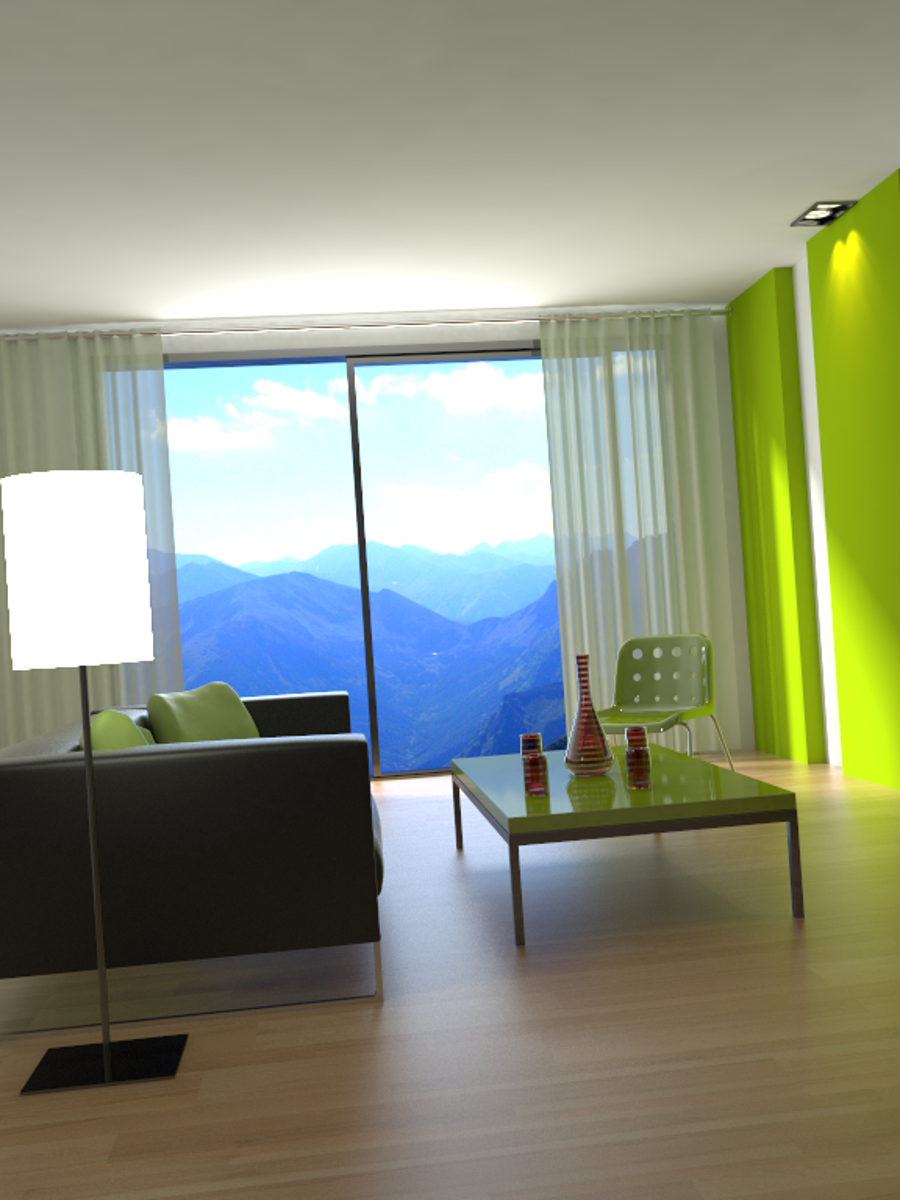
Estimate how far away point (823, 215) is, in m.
6.290
